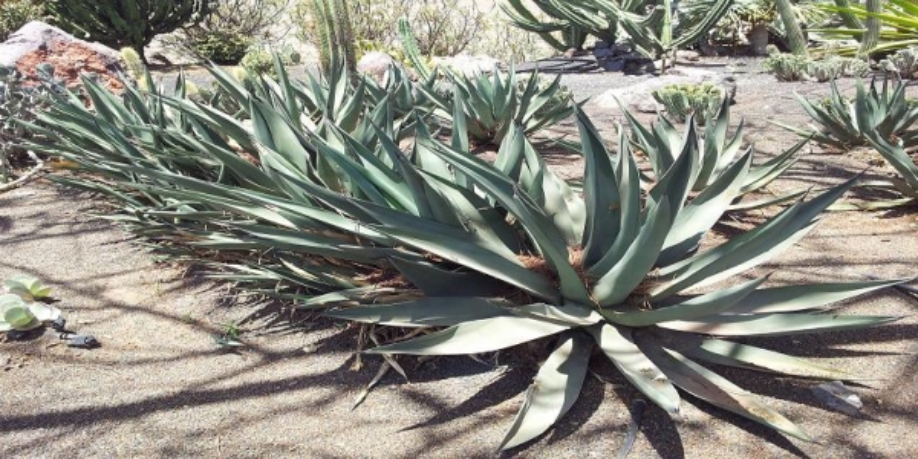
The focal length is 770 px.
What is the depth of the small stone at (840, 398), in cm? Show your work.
Edges: (814, 385), (861, 412)
True size ≈ 13.4 cm
Apparent size = √((861 - 814)² + (412 - 385)²) = 54 px
Distance from the camera = focal length × true size / apparent size = 770 × 13.4 / 54 = 191.1 cm
